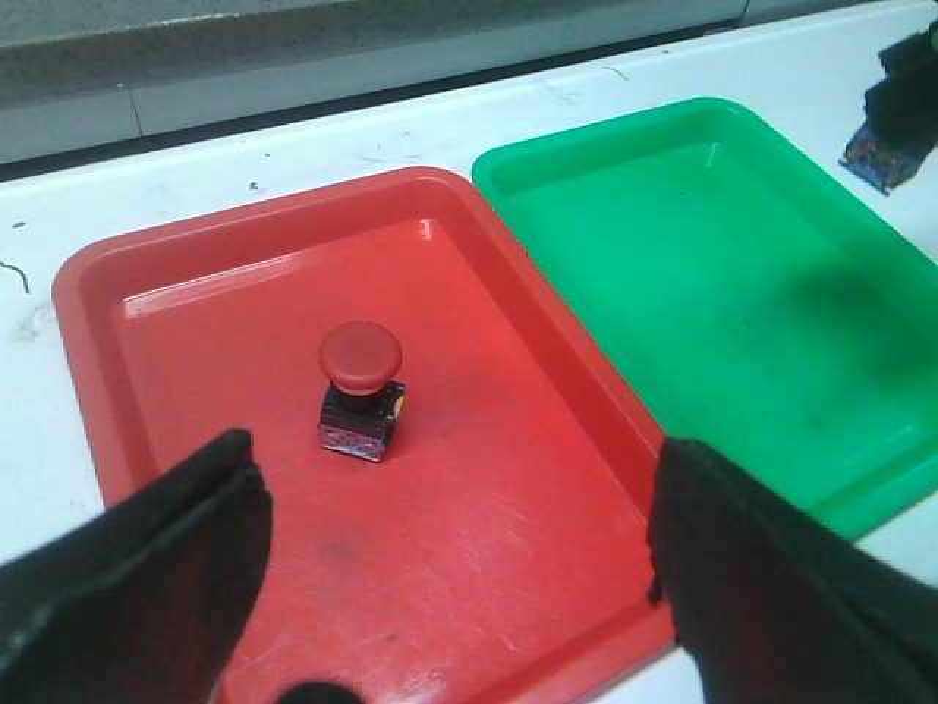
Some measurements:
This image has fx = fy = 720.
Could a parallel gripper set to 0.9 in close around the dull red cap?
No.
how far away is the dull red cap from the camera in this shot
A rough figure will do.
About 13 in.
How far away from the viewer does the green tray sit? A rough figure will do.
The camera is 19 in from the green tray.
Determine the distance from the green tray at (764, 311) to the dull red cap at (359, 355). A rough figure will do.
~11 in
